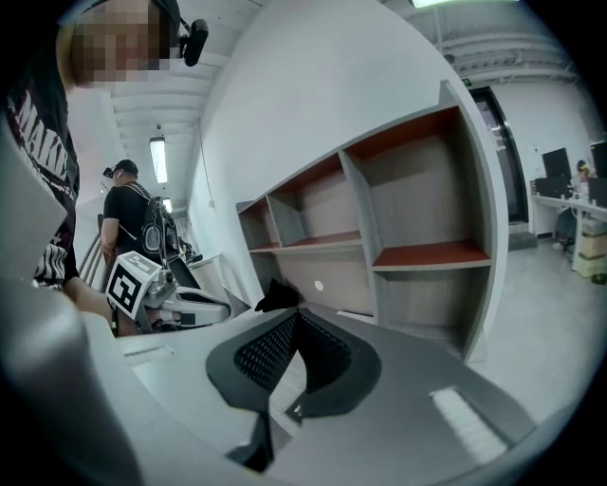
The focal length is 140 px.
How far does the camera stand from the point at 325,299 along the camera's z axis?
625 mm

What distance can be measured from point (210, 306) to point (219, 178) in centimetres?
133.4

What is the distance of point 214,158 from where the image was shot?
1.14 meters

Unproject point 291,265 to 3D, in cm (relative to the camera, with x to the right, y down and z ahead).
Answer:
(-5.6, 12.9, 73.2)

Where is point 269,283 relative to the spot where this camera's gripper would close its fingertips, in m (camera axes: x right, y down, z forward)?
(-0.180, 0.194, 0.685)

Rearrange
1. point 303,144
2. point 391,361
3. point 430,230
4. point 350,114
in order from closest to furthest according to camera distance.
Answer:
point 391,361, point 430,230, point 350,114, point 303,144

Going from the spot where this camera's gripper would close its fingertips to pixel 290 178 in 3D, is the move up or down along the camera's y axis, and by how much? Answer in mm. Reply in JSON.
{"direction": "up", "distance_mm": 233}

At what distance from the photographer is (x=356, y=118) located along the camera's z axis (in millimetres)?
324

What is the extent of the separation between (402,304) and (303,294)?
1.558 feet

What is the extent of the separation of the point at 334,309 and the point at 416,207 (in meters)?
0.51

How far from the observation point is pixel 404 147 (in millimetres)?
275

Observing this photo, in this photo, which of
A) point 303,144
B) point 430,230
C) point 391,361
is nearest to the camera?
point 391,361

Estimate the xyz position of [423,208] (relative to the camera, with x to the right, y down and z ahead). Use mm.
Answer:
(302, -80, 291)

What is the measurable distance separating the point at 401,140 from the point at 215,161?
1.47 metres

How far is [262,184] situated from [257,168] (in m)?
0.10

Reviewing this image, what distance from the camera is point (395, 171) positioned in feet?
1.02

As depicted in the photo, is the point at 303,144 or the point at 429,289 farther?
the point at 303,144

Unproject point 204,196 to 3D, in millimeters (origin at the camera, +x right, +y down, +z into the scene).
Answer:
(-1364, -616, 1722)

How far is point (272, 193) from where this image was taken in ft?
1.63

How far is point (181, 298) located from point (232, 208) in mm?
1032

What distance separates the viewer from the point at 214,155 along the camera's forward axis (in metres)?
1.13

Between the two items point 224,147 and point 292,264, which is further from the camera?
point 224,147

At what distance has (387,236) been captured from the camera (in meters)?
0.38

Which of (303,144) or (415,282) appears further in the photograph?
(303,144)

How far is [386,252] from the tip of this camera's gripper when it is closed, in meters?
0.34

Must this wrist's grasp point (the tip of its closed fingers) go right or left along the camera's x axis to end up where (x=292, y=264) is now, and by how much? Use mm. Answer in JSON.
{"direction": "left", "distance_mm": 44}

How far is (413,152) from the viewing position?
0.871 ft
